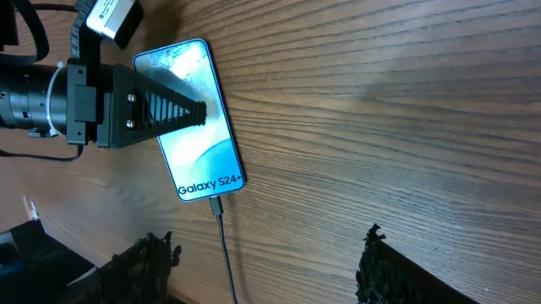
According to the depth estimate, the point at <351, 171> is 0.234 m from the camera.
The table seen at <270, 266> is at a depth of 0.327 m.
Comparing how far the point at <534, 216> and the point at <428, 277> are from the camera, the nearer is the point at <428, 277>.
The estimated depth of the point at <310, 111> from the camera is 0.235 m.
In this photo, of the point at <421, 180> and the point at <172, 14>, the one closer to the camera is the point at <421, 180>.
